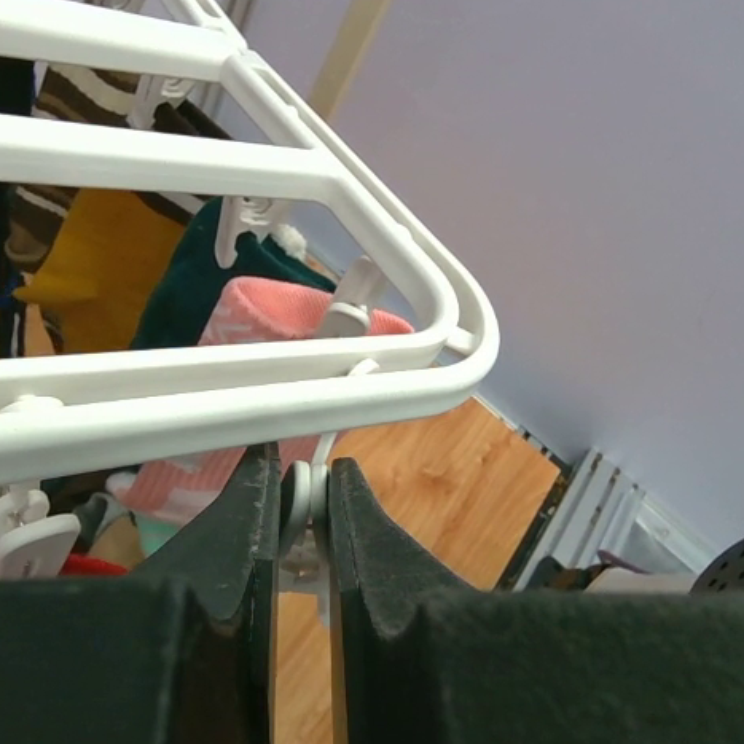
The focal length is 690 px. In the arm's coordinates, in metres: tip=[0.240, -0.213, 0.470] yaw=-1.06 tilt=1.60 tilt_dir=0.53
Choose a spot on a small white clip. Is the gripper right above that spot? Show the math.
Small white clip: at (300, 502)
Spot straight below the gripper: (306, 463)
Gap right in the picture ≈ -0.005 m
Gap up in the picture ≈ -0.017 m
Picture right, in the arm's axes = (cos(yaw), sin(yaw)) = (cos(-1.06), sin(-1.06)) = (0.489, -0.872)
Picture up, in the arm's axes = (-sin(yaw), cos(yaw)) = (0.872, 0.489)
Move = gap right * picture right + gap up * picture up = -0.005 * (0.489, -0.872) + (-0.017) * (0.872, 0.489) = (-0.017, -0.004) m
New position = tip + move = (0.240, -0.213) + (-0.017, -0.004) = (0.223, -0.217) m
Distance to move = sqrt((-0.017)^2 + (-0.004)^2) = 0.017 m
Lined up (within 0.02 m)? 0.017 < 0.02, so yes
